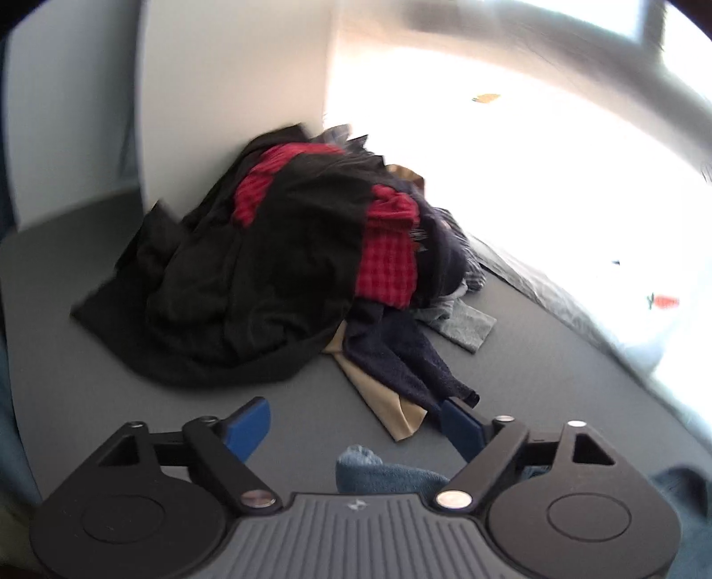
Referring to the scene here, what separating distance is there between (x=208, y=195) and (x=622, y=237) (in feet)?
2.235

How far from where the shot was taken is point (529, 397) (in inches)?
14.94

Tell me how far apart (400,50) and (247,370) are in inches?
26.48

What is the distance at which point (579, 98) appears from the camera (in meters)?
0.354

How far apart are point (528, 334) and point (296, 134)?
1.689 ft

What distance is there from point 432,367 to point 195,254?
0.305 meters

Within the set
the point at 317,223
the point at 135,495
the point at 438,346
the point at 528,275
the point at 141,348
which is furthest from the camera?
the point at 528,275

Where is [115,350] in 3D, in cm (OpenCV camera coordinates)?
(-26.9, 3.2, 30.2)

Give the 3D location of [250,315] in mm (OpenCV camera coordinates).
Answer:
(-112, -7, 348)

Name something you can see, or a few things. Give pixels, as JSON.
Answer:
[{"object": "jeans", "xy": [382, 472]}]

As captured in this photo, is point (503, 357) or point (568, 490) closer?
point (568, 490)

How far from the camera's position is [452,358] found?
40.9 centimetres

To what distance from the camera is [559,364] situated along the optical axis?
0.442m

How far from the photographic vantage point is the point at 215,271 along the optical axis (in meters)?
0.357

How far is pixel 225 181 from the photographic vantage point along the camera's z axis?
0.446 m

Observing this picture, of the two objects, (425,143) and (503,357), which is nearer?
(503,357)

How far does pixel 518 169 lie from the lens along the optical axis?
1.650 ft

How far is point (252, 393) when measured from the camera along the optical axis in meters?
0.315
